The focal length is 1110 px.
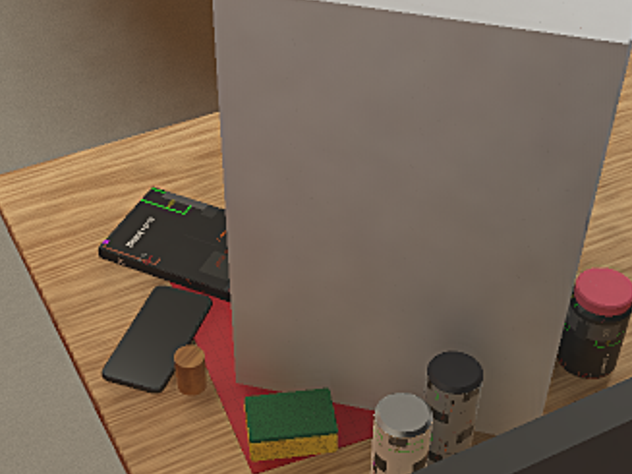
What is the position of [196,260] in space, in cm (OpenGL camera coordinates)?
(-14.1, -2.8, -130.8)

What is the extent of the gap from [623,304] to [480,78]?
0.372m

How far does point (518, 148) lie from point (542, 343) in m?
0.224

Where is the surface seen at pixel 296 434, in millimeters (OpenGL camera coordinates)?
(-19, -196, -1091)

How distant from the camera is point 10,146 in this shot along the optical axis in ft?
8.319

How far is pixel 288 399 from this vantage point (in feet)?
3.688

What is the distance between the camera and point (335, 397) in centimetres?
116.2

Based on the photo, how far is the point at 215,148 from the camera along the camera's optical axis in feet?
4.924

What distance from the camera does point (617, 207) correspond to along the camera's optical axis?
141.7 centimetres

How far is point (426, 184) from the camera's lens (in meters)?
0.948

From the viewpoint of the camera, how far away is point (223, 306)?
1273 millimetres

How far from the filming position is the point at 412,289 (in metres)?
1.032

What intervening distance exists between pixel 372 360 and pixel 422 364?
5.1 centimetres

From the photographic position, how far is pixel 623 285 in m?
1.146

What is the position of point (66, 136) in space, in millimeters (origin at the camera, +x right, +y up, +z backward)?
(-573, 230, -2565)

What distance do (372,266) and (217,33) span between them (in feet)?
0.860

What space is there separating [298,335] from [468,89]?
0.348 m
